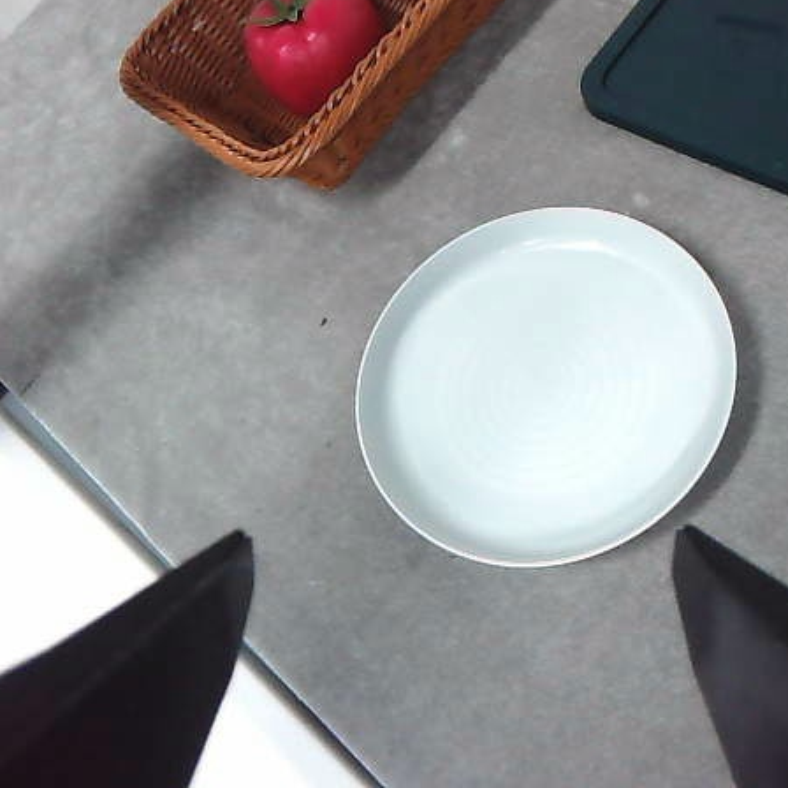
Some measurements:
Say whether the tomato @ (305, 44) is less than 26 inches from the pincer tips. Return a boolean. True
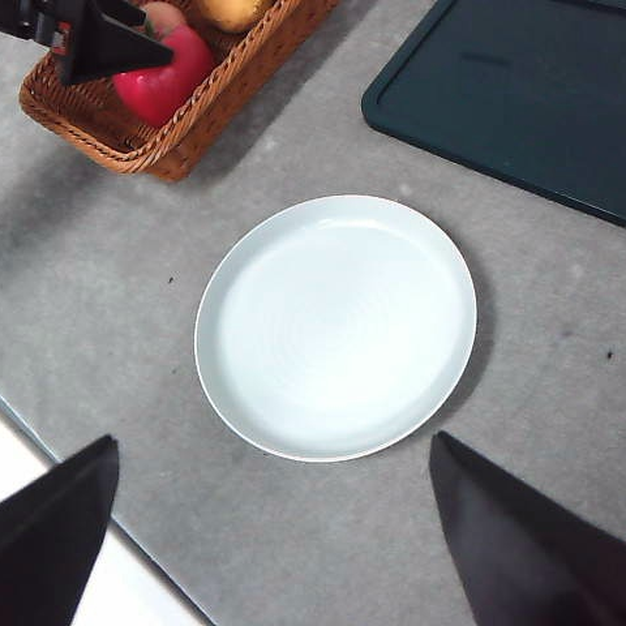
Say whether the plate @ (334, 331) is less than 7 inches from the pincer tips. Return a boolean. False
